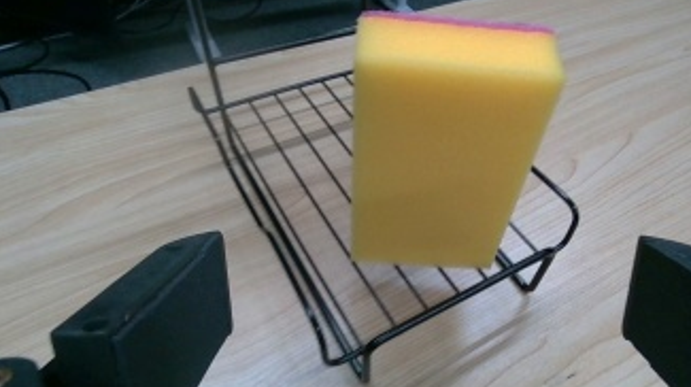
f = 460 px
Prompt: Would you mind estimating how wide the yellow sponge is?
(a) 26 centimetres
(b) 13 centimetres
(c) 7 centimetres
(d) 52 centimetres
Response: c

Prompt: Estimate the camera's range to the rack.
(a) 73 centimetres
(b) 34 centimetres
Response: b

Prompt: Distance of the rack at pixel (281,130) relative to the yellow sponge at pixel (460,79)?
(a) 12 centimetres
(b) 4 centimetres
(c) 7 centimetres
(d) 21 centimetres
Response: d

